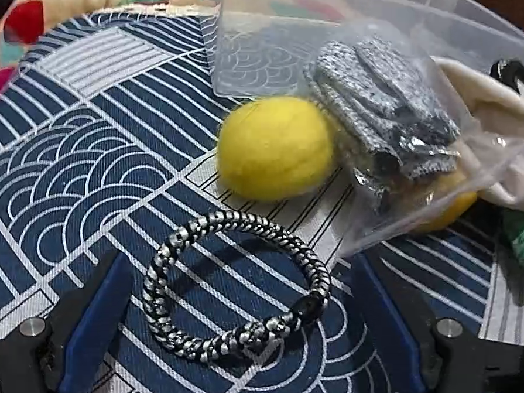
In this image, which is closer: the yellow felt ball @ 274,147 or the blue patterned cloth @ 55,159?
the yellow felt ball

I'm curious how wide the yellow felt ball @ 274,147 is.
4.6 centimeters

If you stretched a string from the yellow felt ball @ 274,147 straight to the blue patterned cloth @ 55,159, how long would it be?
10.0 centimeters

